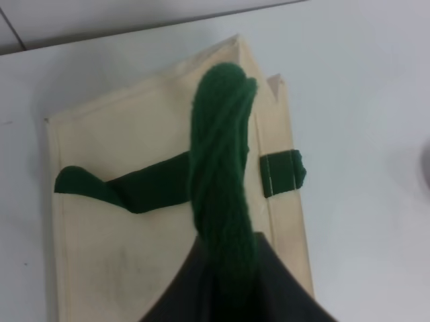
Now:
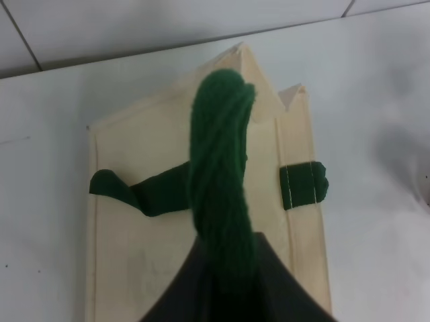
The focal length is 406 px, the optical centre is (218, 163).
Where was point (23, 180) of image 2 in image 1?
[8, 169]
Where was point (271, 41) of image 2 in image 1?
[274, 20]
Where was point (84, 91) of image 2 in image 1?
[73, 73]
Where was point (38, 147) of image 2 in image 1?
[24, 133]
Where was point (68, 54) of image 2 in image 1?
[55, 32]
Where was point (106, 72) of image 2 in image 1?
[96, 52]
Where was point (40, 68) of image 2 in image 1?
[24, 47]
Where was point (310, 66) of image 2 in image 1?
[316, 47]
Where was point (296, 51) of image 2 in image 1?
[301, 31]
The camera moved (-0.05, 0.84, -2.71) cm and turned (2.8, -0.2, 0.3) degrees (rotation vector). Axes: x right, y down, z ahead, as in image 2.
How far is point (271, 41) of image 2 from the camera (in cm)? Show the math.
In image 1: (274, 20)
Lens distortion: small
With the camera's turn undone = (274, 20) rotated by (-2.8, 0.2, -0.3) degrees = (274, 42)
Disparity in x = 274 - 271 = 3 px, too small to triangulate
Depth by eye ≈ 51.4 cm
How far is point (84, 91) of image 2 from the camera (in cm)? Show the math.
In image 1: (73, 73)
Lens distortion: small
With the camera's turn undone = (73, 73) rotated by (-2.8, 0.2, -0.3) degrees = (76, 94)
Disparity in x = 76 - 84 = -8 px, too small to triangulate
Depth by eye ≈ 46.4 cm
